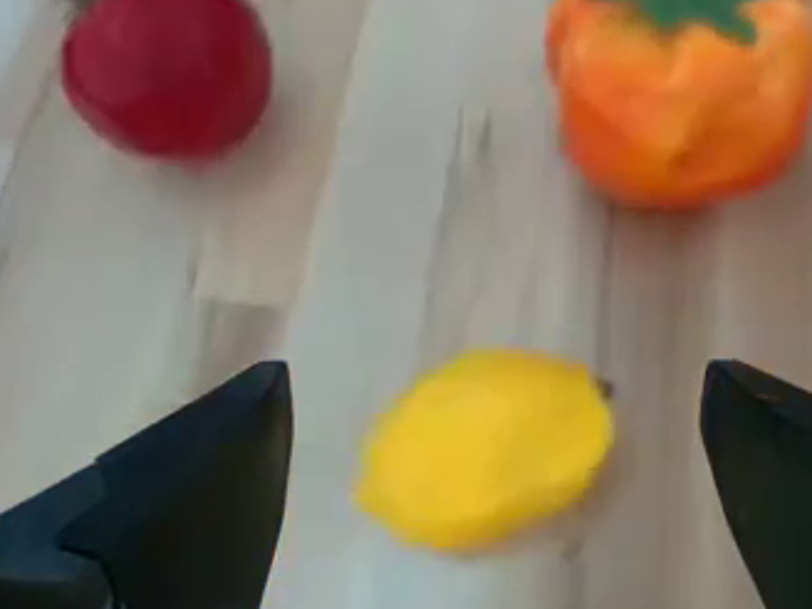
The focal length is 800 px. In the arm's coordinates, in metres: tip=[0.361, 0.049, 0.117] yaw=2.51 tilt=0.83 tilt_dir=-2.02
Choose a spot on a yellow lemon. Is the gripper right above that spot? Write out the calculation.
Yellow lemon: pixel (483, 454)
Going straight down, the gripper lands at: (545, 516)
Offset right in the image ~ -0.012 m
Offset up in the image ~ 0.012 m
Image right, in the arm's axes = (cos(yaw), sin(yaw)) = (cos(2.51), sin(2.51)) = (-0.807, 0.590)
Image up, in the arm's axes = (-sin(yaw), cos(yaw)) = (-0.590, -0.807)
Move = offset right * image right + offset up * image up = -0.012 * (-0.807, 0.590) + 0.012 * (-0.590, -0.807) = (0.003, -0.017) m
Goal = tip + move = (0.361, 0.049) + (0.003, -0.017) = (0.364, 0.032) m
Distance to move = sqrt(0.003**2 + (-0.017)**2) = 0.017 m
Lined up (within 0.02 m)? 0.017 < 0.02, so yes
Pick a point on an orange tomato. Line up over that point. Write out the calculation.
Orange tomato: pixel (689, 48)
Going straight down, the gripper lands at: (545, 516)
Offset right in the image ~ 0.046 m
Offset up in the image ~ 0.105 m
Image right, in the arm's axes = (cos(yaw), sin(yaw)) = (cos(2.51), sin(2.51)) = (-0.807, 0.590)
Image up, in the arm's axes = (-sin(yaw), cos(yaw)) = (-0.590, -0.807)
Move = offset right * image right + offset up * image up = 0.046 * (-0.807, 0.590) + 0.105 * (-0.590, -0.807) = (-0.099, -0.058) m
Goal = tip + move = (0.361, 0.049) + (-0.099, -0.058) = (0.262, -0.009) m
Distance to move = sqrt((-0.099)**2 + (-0.058)**2) = 0.115 m
Lined up already (within 0.02 m)? 0.115 >= 0.02, so no
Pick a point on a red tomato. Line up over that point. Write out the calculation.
Red tomato: pixel (164, 43)
Going straight down, the gripper lands at: (545, 516)
Offset right in the image ~ -0.103 m
Offset up in the image ~ 0.135 m
Image right, in the arm's axes = (cos(yaw), sin(yaw)) = (cos(2.51), sin(2.51)) = (-0.807, 0.590)
Image up, in the arm's axes = (-sin(yaw), cos(yaw)) = (-0.590, -0.807)
Move = offset right * image right + offset up * image up = -0.103 * (-0.807, 0.590) + 0.135 * (-0.590, -0.807) = (0.003, -0.170) m
Goal = tip + move = (0.361, 0.049) + (0.003, -0.170) = (0.364, -0.121) m
Distance to move = sqrt(0.003**2 + (-0.170)**2) = 0.170 m
Lined up already (within 0.02 m)? 0.170 >= 0.02, so no
